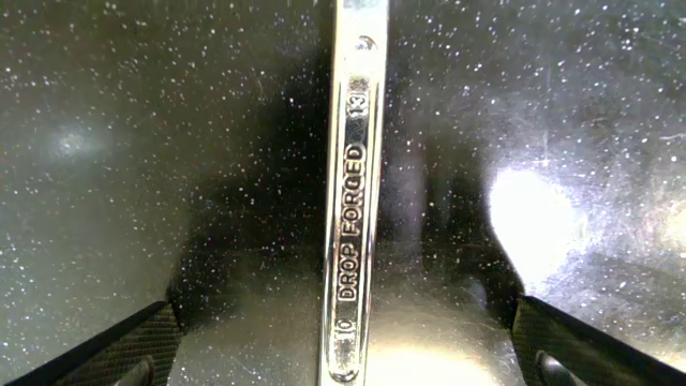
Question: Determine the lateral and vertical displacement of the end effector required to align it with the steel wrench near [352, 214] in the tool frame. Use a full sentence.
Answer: To face the steel wrench near [352, 214] head-on, the hand should translate 0.4 cm right and 3.4 cm up.

